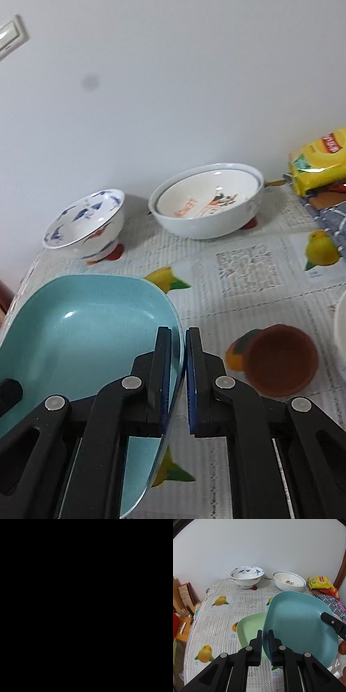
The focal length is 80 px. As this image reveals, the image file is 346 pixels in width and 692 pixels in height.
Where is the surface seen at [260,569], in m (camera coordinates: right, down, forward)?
(0.003, -0.201, 0.425)

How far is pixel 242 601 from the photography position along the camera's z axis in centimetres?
34.7

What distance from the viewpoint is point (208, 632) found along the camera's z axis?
236 millimetres

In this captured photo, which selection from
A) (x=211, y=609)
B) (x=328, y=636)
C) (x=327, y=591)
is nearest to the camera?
(x=328, y=636)

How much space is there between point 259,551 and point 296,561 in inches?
9.50

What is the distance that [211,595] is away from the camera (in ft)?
1.23

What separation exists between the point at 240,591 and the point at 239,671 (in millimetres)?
384

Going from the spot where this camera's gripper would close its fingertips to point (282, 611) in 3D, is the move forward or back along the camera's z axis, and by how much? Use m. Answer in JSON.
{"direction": "forward", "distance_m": 0.022}

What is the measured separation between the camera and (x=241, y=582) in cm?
34.8

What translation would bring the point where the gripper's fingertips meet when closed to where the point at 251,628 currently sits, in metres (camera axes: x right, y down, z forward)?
(-0.033, 0.028, 0.122)

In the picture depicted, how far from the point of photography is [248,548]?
0.38 m

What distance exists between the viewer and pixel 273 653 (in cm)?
6.7

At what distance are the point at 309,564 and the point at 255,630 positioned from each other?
542 mm

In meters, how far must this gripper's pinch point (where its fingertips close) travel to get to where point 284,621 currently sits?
0.04

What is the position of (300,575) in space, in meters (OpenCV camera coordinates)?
(0.288, -0.218, 0.501)

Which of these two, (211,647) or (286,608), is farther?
(211,647)

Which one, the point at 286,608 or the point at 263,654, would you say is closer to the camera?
the point at 286,608

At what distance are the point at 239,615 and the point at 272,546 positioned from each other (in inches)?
16.25

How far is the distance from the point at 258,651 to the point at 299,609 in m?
0.12

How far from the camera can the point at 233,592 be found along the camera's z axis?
1.293 ft

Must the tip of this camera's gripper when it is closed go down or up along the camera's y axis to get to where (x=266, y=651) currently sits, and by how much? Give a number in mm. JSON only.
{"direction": "down", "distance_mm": 19}

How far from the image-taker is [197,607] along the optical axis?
0.48 m

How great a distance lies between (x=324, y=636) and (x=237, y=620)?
0.27m

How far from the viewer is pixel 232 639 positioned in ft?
0.76

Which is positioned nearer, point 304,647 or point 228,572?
point 304,647

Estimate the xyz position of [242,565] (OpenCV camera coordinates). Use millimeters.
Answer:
(-108, -249, 453)

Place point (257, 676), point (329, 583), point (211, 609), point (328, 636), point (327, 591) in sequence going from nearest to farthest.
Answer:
1. point (328, 636)
2. point (257, 676)
3. point (211, 609)
4. point (329, 583)
5. point (327, 591)
